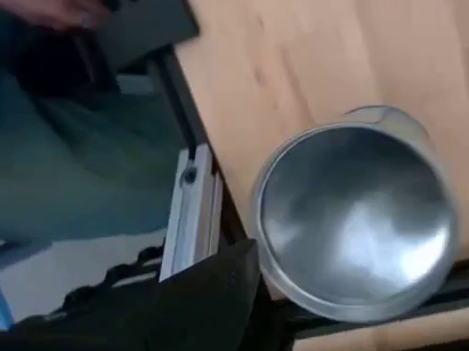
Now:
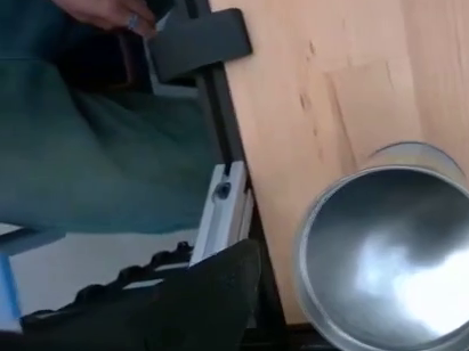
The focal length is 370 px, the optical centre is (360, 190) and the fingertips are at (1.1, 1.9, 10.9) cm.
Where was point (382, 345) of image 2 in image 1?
[352, 303]
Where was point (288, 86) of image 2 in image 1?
[241, 63]
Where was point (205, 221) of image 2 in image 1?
[175, 209]
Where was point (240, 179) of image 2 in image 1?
[206, 162]
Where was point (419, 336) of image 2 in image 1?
[383, 291]
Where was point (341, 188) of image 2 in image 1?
[292, 150]
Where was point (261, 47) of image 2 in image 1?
[209, 25]
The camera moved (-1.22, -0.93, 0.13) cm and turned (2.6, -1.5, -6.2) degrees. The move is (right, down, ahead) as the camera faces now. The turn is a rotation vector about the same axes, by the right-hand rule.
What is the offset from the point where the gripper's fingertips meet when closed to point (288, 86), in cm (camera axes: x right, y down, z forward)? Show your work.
In image 1: (241, 63)
Lens distortion: small
Corrected for the turn = (241, 63) rotated by (-2.6, 1.5, 6.2) degrees = (266, 71)
Parallax in x = 266 - 288 = -22 px
Pixels from centre = 266 - 360 = -94 px
Depth = (focal length × move right - pixels from centre × move ahead) / parallax = (370 × (-1.22) - (-94) × 0.13) / (-22) = (-451.4 - (-12.22)) / (-22) = -439.18 / (-22) = 20.0 cm
Right of the camera = (x - centre x) × depth / focal length = (288 - 360) × 20.0 / 370 = -3.9 cm
Down from the camera = (y - centre y) × depth / focal length = (86 - 190) × 20.0 / 370 = -5.6 cm
Offset = (right, down, depth) - fingertips = (-3.9, -5.6, 20.0) - (1.1, 1.9, 10.9) = (-5.0, -7.5, 9.1) cm
Between the fingers? no
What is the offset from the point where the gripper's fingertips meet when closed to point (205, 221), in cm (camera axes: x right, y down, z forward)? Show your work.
In image 1: (175, 209)
Lens distortion: small
Corrected for the turn = (175, 209) rotated by (-2.6, 1.5, 6.2) degrees = (185, 206)
Parallax in x = 185 - 205 = -20 px
Pixels from centre = 185 - 360 = -175 px
Depth = (focal length × move right - pixels from centre × move ahead) / parallax = (370 × (-1.22) - (-175) × 0.13) / (-20) = (-451.4 - (-22.75)) / (-20) = -428.65 / (-20) = 21.4 cm
Right of the camera = (x - centre x) × depth / focal length = (205 - 360) × 21.4 / 370 = -9.0 cm
Down from the camera = (y - centre y) × depth / focal length = (221 - 190) × 21.4 / 370 = 1.8 cm
Offset = (right, down, depth) - fingertips = (-9.0, 1.8, 21.4) - (1.1, 1.9, 10.9) = (-10.1, -0.1, 10.5) cm
Between the fingers? no
